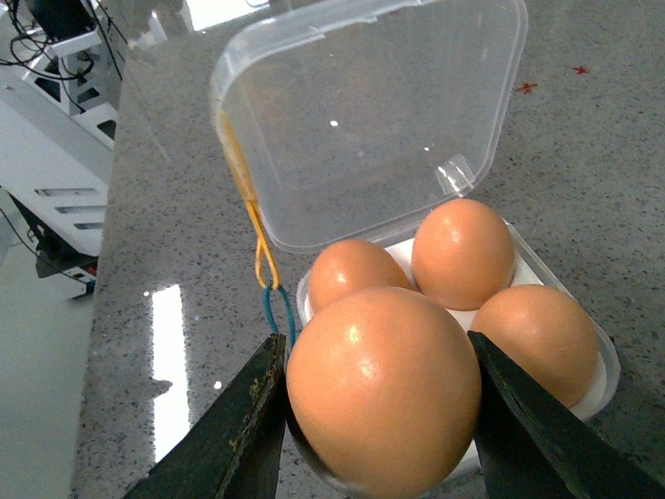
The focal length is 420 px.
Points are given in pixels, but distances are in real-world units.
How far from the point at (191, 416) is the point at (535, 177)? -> About 235 millimetres.
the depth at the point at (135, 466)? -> About 185 millimetres.
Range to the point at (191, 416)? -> About 195 millimetres.
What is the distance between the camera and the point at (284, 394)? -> About 87 millimetres.
